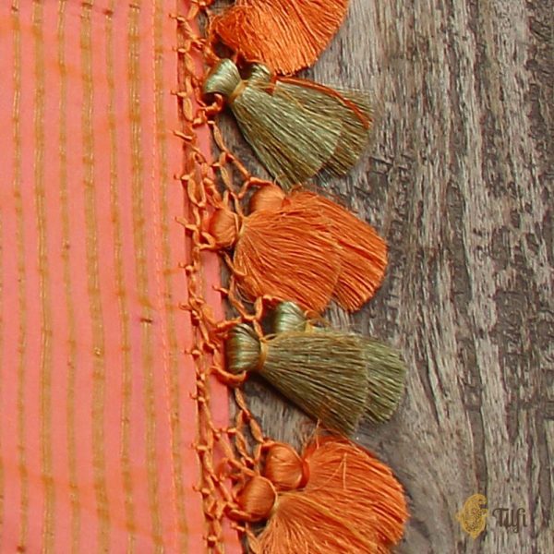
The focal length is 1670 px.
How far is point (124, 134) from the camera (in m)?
0.449
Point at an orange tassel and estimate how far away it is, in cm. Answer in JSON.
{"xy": [303, 249], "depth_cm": 45.1}
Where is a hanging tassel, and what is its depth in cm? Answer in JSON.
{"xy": [322, 368], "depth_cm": 44.0}
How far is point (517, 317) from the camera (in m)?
0.472
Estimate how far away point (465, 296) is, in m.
0.470
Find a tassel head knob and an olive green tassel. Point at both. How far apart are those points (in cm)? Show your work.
Tassel head knob: at (243, 350), depth: about 43.7 cm
Olive green tassel: at (295, 122), depth: about 46.4 cm
Offset in the image plane: about 6.4 cm
Depth offset = 46.4 - 43.7 = 2.7 cm
Straight-line distance = sqrt(offset in the image plane^2 + depth offset^2) = sqrt(6.4^2 + 2.7^2) = 6.9 cm
